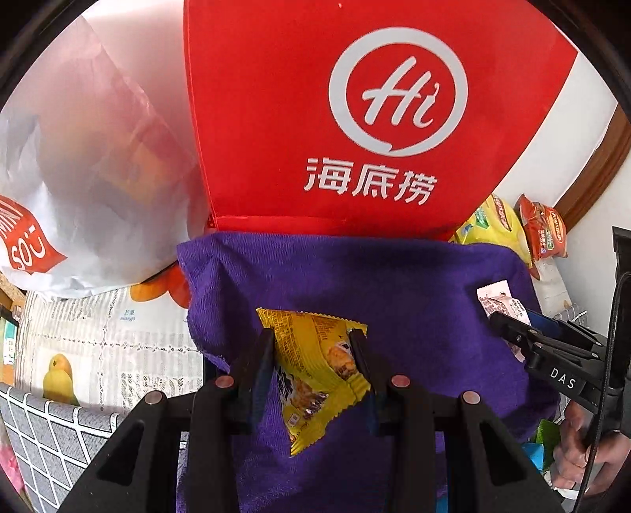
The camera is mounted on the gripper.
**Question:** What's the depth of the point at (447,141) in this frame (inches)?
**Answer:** roughly 4.8 in

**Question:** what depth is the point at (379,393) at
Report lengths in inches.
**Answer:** roughly 2.8 in

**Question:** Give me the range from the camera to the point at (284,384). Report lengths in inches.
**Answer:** roughly 4.2 in

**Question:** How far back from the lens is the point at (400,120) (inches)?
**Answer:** roughly 4.4 in

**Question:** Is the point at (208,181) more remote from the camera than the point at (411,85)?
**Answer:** yes

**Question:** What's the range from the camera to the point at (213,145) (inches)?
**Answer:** roughly 4.6 in

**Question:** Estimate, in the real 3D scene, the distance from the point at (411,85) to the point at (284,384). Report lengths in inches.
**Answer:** roughly 6.5 in

